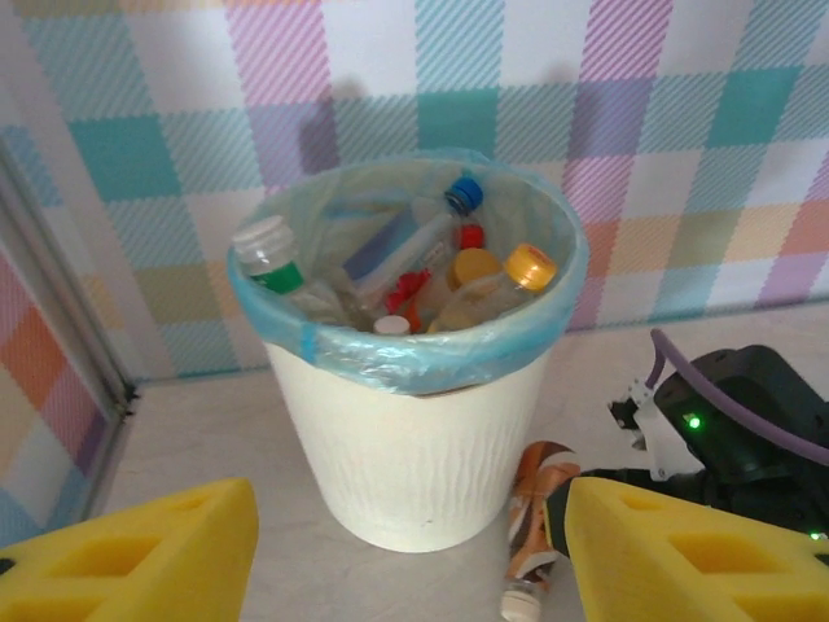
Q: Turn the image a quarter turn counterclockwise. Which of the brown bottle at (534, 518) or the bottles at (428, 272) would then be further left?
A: the bottles
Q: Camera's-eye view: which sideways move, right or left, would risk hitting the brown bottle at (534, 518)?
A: right
